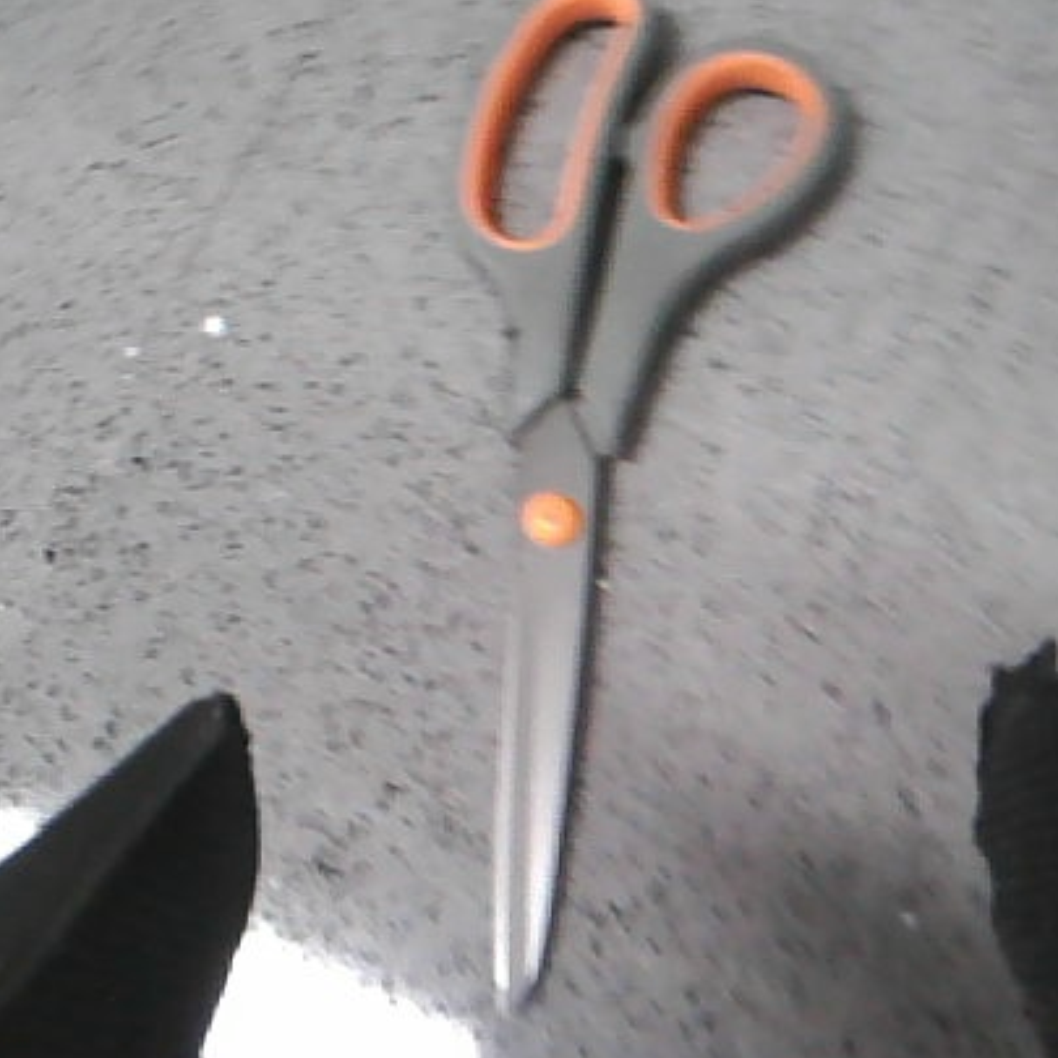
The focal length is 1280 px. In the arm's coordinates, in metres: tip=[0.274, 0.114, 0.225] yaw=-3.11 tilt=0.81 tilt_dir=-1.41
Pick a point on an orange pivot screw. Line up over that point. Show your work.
Orange pivot screw: at (549, 515)
Where the gripper would land: (727, 891)
Gap right in the image ~ -0.027 m
Gap up in the image ~ 0.065 m
Image right, in the arm's axes = (cos(yaw), sin(yaw)) = (cos(-3.11), sin(-3.11)) = (-1.000, -0.032)
Image up, in the arm's axes = (-sin(yaw), cos(yaw)) = (0.032, -1.000)
Move = gap right * image right + gap up * image up = -0.027 * (-1.000, -0.032) + 0.065 * (0.032, -1.000) = (0.029, -0.064) m
New position = tip + move = (0.274, 0.114) + (0.029, -0.064) = (0.303, 0.050) m
Length of the move = sqrt(0.029**2 + (-0.064)**2) = 0.070 m
Lined up already (within 0.02 m)? 0.070 >= 0.02, so no
